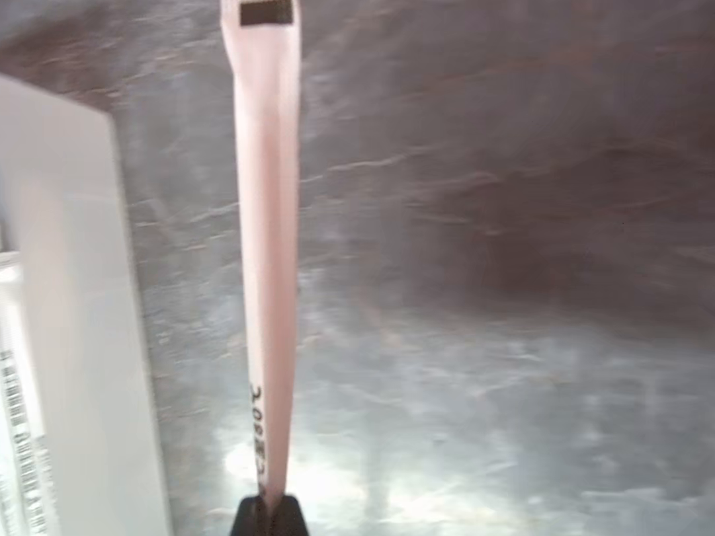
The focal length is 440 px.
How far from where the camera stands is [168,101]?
17.7 cm

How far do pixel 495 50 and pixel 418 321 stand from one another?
87 millimetres

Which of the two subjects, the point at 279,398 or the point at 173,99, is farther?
the point at 173,99

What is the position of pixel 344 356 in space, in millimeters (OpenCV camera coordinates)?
(-6, 31, 172)

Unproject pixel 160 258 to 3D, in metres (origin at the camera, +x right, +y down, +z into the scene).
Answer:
(-0.087, -0.004, 0.183)

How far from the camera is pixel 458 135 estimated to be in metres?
0.160

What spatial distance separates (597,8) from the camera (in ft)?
0.498

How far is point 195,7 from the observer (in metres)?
0.173

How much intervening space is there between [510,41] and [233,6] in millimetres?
102

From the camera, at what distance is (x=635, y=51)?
0.151 meters

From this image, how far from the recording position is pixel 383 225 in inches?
6.55

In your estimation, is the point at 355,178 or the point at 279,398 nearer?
the point at 279,398

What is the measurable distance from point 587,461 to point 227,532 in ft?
0.459

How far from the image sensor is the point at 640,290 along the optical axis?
0.508ft

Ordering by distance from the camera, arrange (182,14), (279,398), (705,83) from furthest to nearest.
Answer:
(182,14) > (705,83) > (279,398)

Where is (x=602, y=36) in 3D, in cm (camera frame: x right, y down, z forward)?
(7.1, -6.5, 15.2)

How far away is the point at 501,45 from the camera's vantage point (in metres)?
0.156

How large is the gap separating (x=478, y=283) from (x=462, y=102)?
0.187 ft

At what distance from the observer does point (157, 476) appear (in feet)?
0.616

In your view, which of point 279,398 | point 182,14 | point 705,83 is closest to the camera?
point 279,398

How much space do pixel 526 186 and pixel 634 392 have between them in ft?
0.222

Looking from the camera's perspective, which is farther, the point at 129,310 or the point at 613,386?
the point at 129,310

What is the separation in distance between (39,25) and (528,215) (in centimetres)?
22.5
